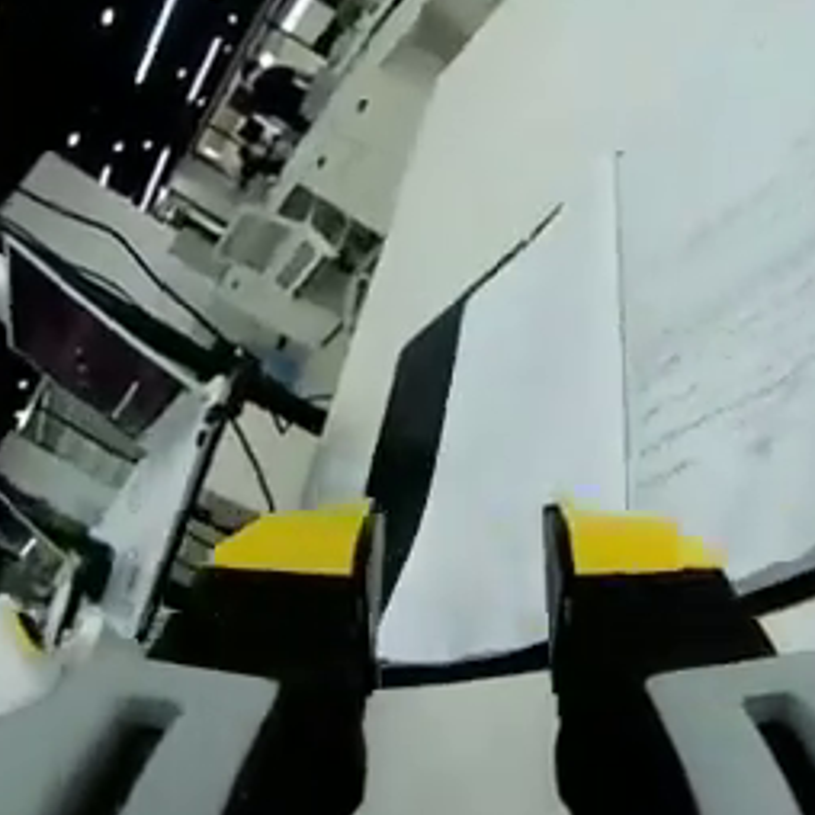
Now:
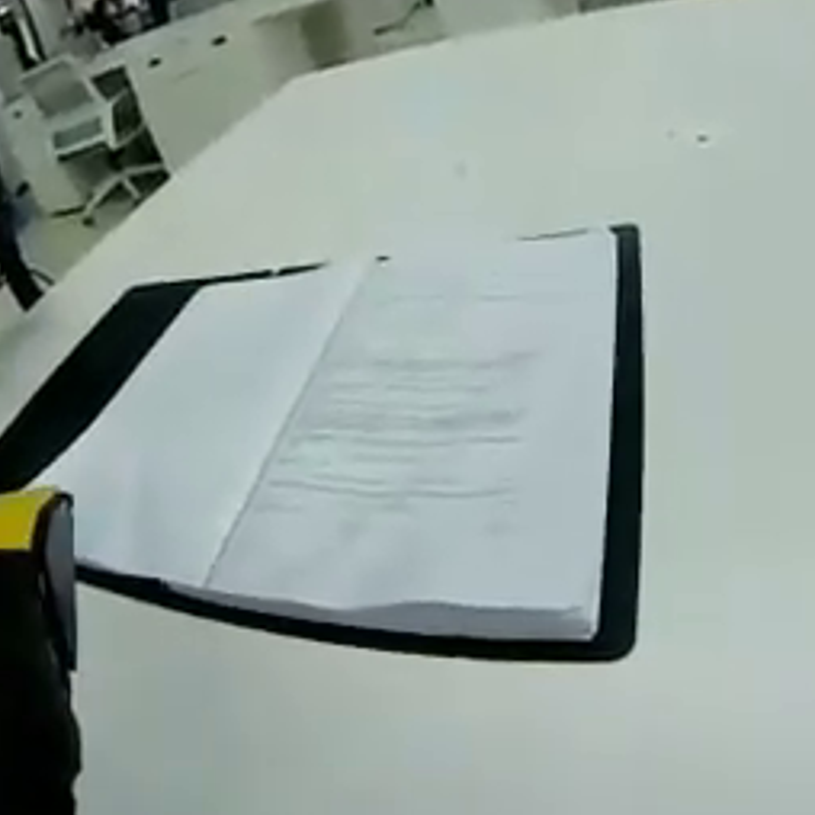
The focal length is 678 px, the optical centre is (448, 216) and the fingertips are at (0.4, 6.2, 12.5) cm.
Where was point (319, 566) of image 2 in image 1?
[750, 511]
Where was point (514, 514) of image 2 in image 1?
out of view
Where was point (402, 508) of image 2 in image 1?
[805, 385]
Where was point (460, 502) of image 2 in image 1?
out of view
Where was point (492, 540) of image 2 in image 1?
out of view
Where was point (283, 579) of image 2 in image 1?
[719, 551]
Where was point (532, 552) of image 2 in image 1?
out of view
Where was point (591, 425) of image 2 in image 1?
out of view
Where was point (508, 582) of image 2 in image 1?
out of view
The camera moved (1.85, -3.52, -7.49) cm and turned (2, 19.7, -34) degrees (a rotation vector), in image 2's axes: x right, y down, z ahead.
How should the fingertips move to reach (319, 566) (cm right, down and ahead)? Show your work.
Same point in image 1: (750, 511)
Lens distortion: too large to triangulate
Estimated depth ≈ 27.8 cm
Right of the camera ≈ -5.9 cm
Down from the camera ≈ 16.1 cm
Offset = (right, down, depth) − fingertips = (-5.9, 16.1, 27.8) − (0.4, 6.2, 12.5) = (-6.3, 9.9, 15.3) cm
Would the fingertips close on that exact spot? no
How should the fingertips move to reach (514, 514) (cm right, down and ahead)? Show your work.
Same point in image 1: out of view, so can't triangulate
Estimated depth ≈ 27.9 cm
Right of the camera ≈ 3.0 cm
Down from the camera ≈ 13.2 cm
Offset = (right, down, depth) − fingertips = (3.0, 13.2, 27.9) − (0.4, 6.2, 12.5) = (2.6, 7.0, 15.4) cm
Would the fingertips close on that exact spot? no
